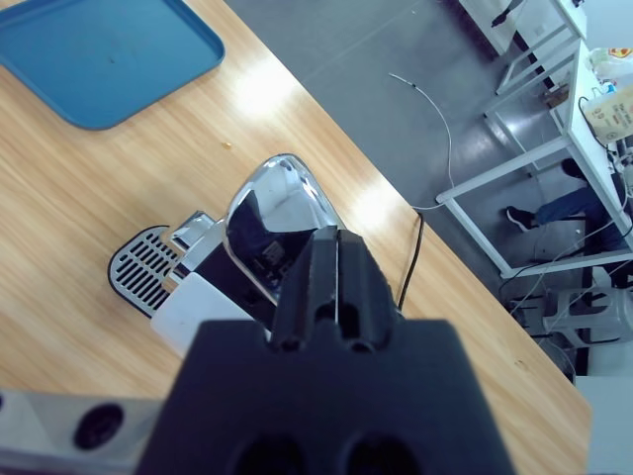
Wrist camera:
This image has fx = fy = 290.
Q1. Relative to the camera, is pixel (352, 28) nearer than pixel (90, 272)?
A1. nope

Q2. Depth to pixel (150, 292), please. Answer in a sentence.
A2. I'd estimate 288 mm.

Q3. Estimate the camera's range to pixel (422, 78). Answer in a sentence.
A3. The depth is 2147 mm.

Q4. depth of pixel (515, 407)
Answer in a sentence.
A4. That's 557 mm.

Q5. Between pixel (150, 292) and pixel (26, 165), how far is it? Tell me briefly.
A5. Around 170 mm.

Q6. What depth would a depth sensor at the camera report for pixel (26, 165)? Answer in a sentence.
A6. Pixel (26, 165) sits about 274 mm away.

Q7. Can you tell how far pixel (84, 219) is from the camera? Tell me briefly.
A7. About 290 mm from the camera.

